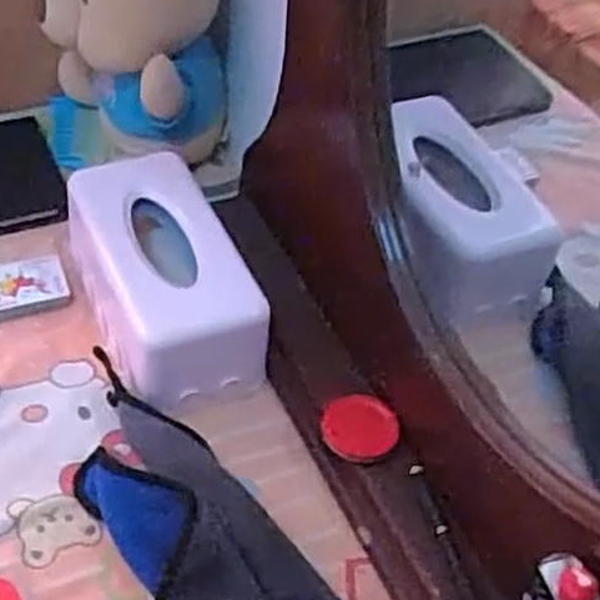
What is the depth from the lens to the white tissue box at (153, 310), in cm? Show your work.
Edges: (126, 159), (213, 395)
Real size across the view ≈ 24.1 cm
Size in pixels = sqrt((213 - 126)^2 + (395 - 159)^2) = 252 px
Focal length ≈ 920 px
Distance = focal length * real size / size in pixels = 920 * 24.1 / 252 = 88.0 cm
